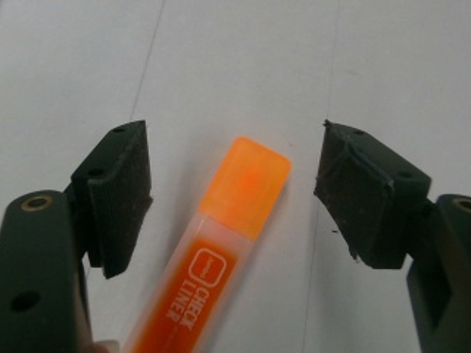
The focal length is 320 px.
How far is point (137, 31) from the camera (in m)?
0.16
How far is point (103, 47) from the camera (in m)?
0.16
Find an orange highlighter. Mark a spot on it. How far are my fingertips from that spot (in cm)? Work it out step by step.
Where the fingertips would meet: at (227, 162), depth ~ 10.8 cm
Orange highlighter: at (214, 247), depth ~ 12.0 cm
Forward = object depth - fingertip depth = 12.0 - 10.8 = 1.2 cm
Right of the fingertips ~ -0.4 cm
Down from the fingertips ~ 3.1 cm
Total distance = sqrt(forward**2 + right**2 + down**2) = sqrt(1.2**2 + (-0.4)**2 + 3.1**2) = 3.3 cm
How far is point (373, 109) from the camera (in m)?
0.16
